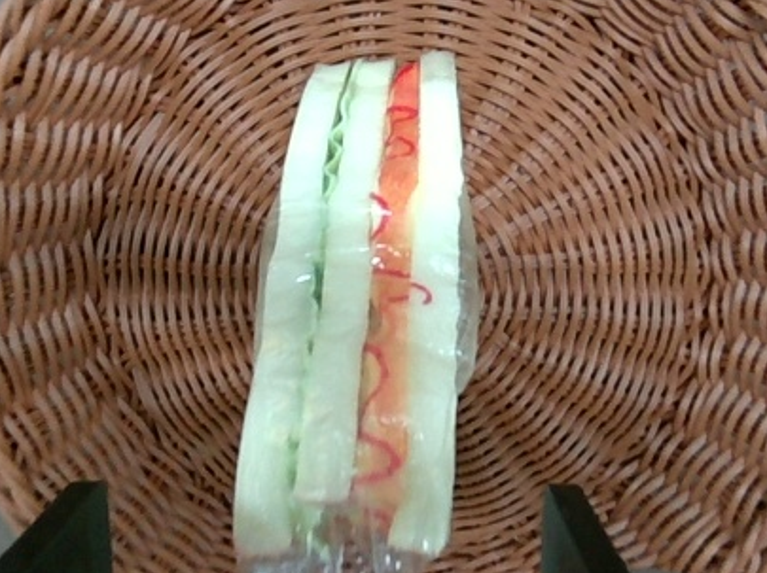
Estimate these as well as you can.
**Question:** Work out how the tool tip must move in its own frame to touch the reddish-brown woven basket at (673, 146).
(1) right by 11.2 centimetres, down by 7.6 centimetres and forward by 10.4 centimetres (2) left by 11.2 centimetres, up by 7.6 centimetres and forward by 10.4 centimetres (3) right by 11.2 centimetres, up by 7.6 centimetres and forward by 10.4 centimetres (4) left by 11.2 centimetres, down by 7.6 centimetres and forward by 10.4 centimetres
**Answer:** 3

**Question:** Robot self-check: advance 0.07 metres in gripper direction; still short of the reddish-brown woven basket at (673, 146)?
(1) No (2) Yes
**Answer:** 2

